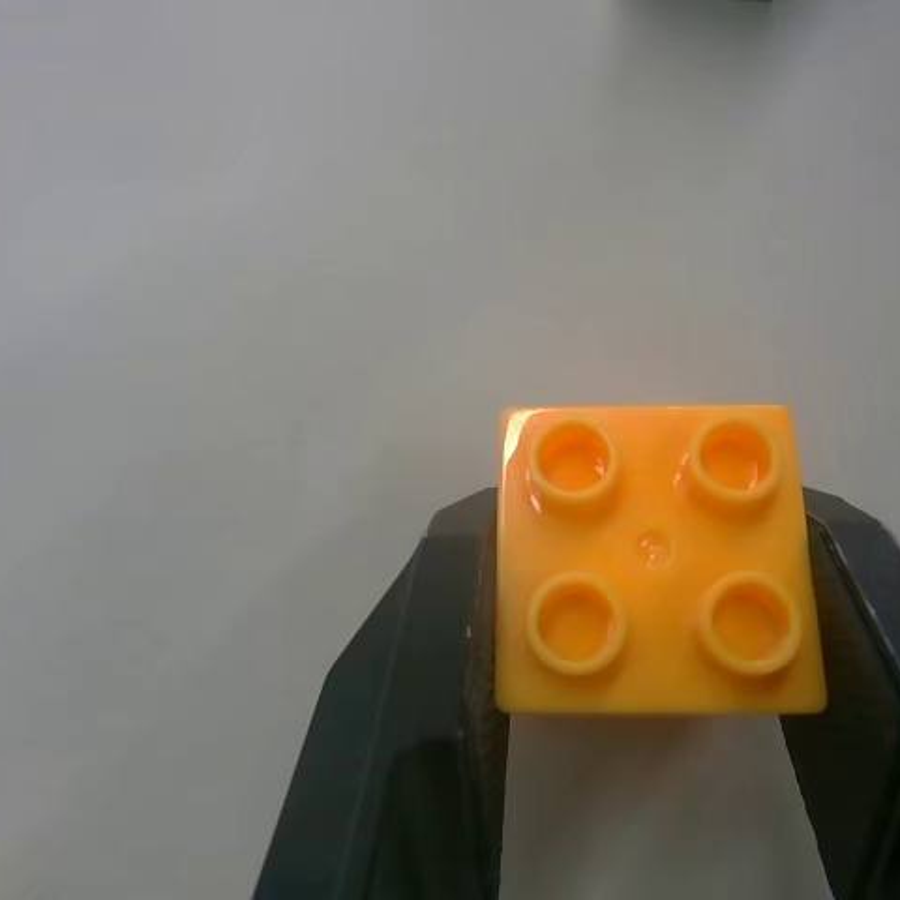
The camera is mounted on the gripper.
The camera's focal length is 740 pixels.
1. How far does the orange-yellow cube at (657,595) lie from the point of view of this shot?
7.6 centimeters.
2. I'd like to know the width of the orange-yellow cube at (657,595).
3.3 centimeters.
